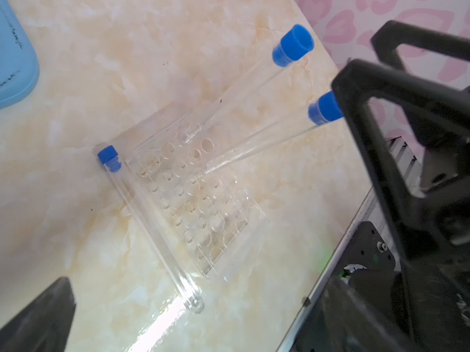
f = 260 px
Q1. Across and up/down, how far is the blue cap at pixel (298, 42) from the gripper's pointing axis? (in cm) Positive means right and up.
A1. +5.7, +7.0

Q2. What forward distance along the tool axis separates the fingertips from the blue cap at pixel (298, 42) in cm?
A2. 8.8

